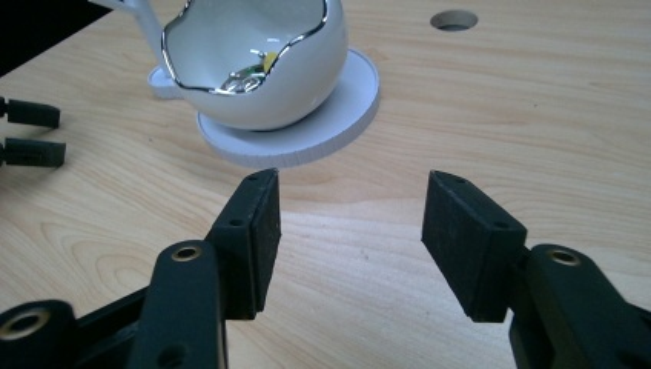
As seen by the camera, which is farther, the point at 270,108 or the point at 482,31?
the point at 482,31

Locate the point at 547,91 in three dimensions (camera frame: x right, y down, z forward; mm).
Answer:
(180, -75, 269)

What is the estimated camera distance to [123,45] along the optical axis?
45.9 centimetres

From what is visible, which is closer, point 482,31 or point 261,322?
point 261,322

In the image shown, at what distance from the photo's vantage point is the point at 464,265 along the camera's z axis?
0.266 feet

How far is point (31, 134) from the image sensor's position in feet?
1.148

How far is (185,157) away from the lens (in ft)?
0.946

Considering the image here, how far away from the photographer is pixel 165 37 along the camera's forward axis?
0.802 feet

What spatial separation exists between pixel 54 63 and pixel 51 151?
0.827 ft

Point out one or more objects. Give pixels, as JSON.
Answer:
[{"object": "bowl", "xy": [261, 73]}]

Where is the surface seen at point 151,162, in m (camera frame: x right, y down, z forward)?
(-0.152, -0.019, 0.292)

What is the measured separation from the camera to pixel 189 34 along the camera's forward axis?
26.6cm

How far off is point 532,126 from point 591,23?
16.6cm

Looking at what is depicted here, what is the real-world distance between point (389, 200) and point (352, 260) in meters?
0.050

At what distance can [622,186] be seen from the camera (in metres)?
0.205

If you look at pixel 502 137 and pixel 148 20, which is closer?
pixel 502 137

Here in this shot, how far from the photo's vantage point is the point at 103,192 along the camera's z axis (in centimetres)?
27.8

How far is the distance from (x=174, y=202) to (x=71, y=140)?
6.63 inches
